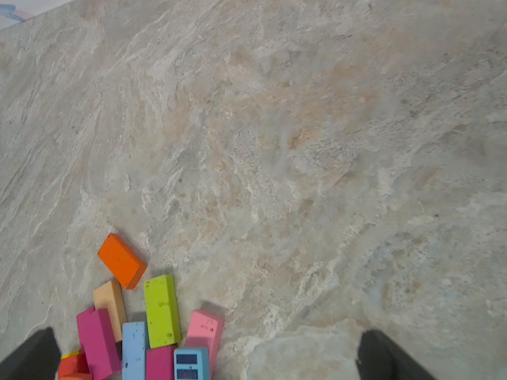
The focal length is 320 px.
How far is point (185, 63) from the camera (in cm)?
42.3
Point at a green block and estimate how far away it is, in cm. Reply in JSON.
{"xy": [162, 313], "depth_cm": 32.6}
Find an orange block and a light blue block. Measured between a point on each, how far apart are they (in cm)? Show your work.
Orange block: at (124, 264), depth ≈ 36.3 cm
Light blue block: at (134, 329), depth ≈ 33.7 cm
Gap in the image plane ≈ 5.9 cm
Depth gap = 36.3 − 33.7 = 2.6 cm
Distance = √(gap in the image plane² + depth gap²) = √(5.9² + 2.6²) = 6.4 cm
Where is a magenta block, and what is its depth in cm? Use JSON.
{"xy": [96, 330], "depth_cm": 34.1}
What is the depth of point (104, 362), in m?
0.326
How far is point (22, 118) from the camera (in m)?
0.562
